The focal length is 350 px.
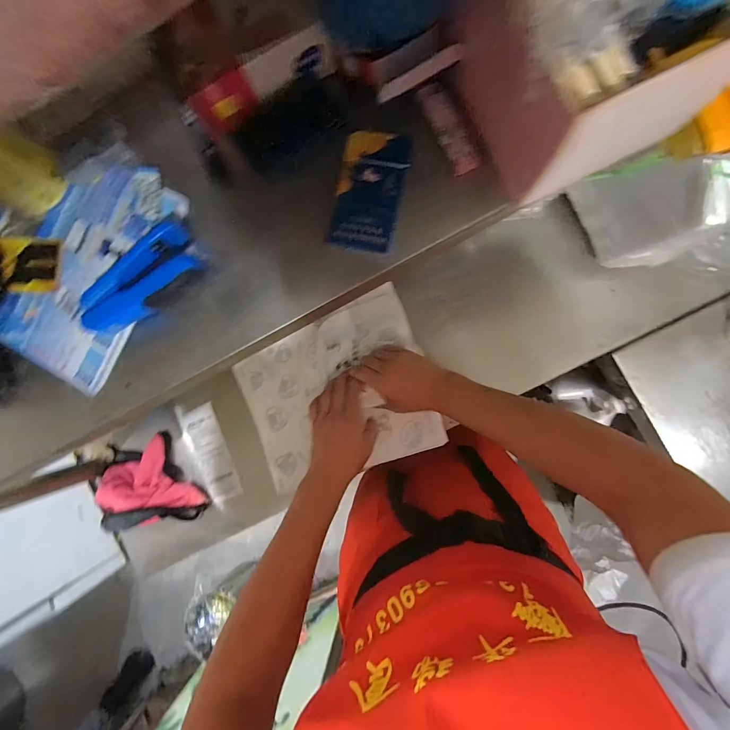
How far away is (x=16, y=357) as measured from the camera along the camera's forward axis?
0.349 m

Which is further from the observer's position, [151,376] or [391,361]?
[391,361]

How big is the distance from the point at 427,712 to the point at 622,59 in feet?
1.334

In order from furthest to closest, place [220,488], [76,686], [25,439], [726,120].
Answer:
[76,686] → [220,488] → [25,439] → [726,120]

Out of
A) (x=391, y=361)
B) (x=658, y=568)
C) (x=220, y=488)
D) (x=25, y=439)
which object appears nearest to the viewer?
(x=658, y=568)

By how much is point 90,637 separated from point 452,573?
6.103ft

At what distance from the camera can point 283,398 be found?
577 millimetres

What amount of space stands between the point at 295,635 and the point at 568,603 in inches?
10.78

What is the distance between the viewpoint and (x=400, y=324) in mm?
546

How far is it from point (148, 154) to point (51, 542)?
1286mm

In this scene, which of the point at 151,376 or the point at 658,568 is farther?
the point at 151,376

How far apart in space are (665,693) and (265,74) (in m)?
0.481

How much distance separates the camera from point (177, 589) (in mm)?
1409

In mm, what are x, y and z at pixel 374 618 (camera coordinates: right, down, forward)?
(9, 243, 337)

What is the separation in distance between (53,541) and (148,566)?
2.479 ft

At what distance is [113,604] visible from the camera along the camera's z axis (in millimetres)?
1469

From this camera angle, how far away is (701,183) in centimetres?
35.2

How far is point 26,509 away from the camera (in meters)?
0.975

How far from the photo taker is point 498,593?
29.8cm

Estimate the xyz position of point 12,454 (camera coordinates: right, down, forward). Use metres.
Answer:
(-0.351, 0.089, 0.349)

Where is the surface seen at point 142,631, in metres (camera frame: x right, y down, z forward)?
(-0.867, 1.041, 1.369)

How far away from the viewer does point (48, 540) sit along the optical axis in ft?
3.481

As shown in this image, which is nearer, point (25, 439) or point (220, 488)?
point (25, 439)
